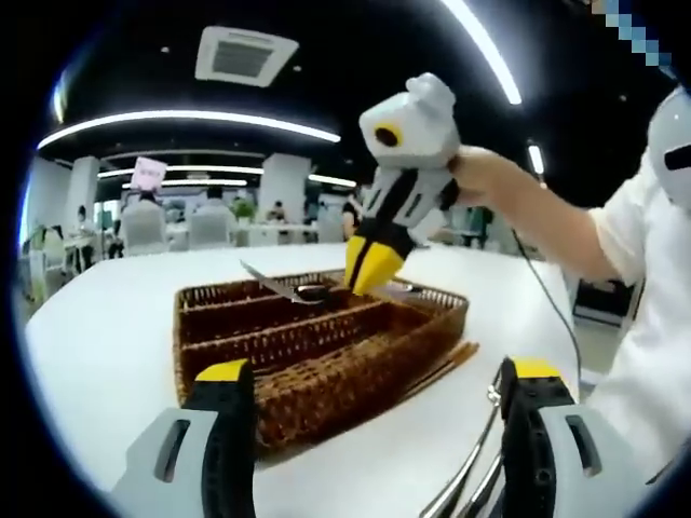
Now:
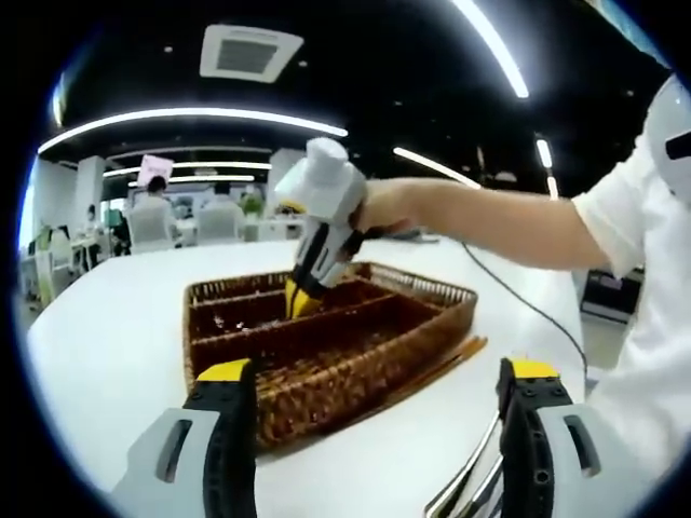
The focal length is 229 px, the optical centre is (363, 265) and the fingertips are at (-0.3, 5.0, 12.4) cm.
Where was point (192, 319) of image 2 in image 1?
[183, 325]
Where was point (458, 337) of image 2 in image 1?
[449, 343]
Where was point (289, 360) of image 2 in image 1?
[280, 367]
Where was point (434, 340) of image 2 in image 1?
[425, 346]
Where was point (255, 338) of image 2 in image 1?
[245, 344]
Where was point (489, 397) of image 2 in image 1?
[480, 404]
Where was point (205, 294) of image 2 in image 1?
[196, 299]
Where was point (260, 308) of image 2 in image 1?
[251, 313]
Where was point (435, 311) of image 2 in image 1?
[427, 317]
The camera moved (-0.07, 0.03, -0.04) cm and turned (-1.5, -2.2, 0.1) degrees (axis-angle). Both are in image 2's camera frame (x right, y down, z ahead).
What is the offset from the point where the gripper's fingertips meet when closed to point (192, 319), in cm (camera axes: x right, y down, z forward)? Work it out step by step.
Same point in image 1: (183, 325)
Lens distortion: too large to triangulate
Estimated depth ~ 19.3 cm
Right of the camera ~ -18.6 cm
Down from the camera ~ 6.0 cm
From the fingertips = (right, down, depth) - fingertips = (-18.6, 6.0, 19.3) - (-0.3, 5.0, 12.4) = (-18.3, 1.0, 6.9) cm
If I closed now, would that point be between the fingertips? no
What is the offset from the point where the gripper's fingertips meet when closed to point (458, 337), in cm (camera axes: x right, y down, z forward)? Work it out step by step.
Same point in image 1: (449, 343)
Lens distortion: small
Without the rotation = (449, 343) rotated by (1.5, 2.2, -0.1) degrees = (459, 337)
Disparity in x = 459 - 458 = 1 px, too small to triangulate
Estimated depth ~ 26.0 cm
Right of the camera ~ 11.9 cm
Down from the camera ~ 9.0 cm
From the fingertips = (right, down, depth) - fingertips = (11.9, 9.0, 26.0) - (-0.3, 5.0, 12.4) = (12.2, 4.0, 13.6) cm
If I closed now, would that point be between the fingertips? no
